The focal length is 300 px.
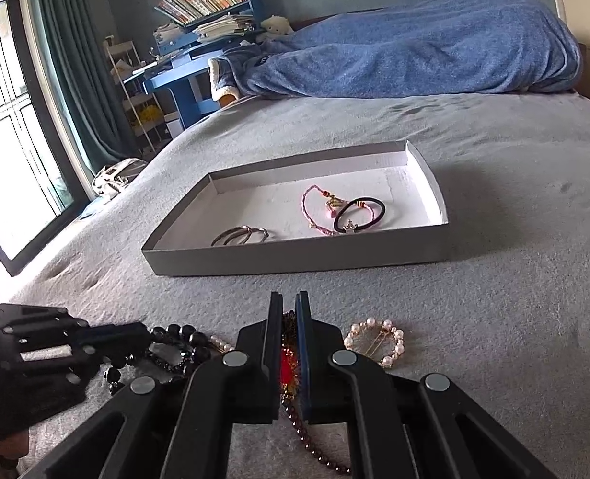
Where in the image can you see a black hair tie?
[362, 213]

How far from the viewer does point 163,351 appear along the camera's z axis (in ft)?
0.695

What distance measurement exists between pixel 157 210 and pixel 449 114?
600 mm

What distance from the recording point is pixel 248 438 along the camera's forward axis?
0.143m

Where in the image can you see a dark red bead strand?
(302, 433)

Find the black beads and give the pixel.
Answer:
[182,350]

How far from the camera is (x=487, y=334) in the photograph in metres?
0.158

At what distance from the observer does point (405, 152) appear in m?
0.353

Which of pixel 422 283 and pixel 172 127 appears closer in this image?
pixel 422 283

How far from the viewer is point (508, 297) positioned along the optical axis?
0.173 metres

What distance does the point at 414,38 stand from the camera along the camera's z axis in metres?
0.780

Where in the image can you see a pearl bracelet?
(378, 340)

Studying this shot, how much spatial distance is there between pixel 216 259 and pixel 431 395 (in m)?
0.224

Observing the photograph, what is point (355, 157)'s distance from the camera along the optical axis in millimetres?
372

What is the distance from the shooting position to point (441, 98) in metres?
0.658

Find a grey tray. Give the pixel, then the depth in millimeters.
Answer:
[290, 259], 244 millimeters

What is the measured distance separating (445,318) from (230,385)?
6.44 inches

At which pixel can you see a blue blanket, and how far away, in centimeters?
(410, 46), 76.1 centimeters

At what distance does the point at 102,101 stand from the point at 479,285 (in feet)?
7.493

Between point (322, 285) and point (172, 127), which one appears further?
point (172, 127)

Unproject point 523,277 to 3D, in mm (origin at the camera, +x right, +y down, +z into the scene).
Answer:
(181, 31, 181)

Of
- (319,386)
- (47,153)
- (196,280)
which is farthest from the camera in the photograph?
(47,153)

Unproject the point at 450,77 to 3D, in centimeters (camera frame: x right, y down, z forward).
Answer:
(48.3, -49.2, 71.6)
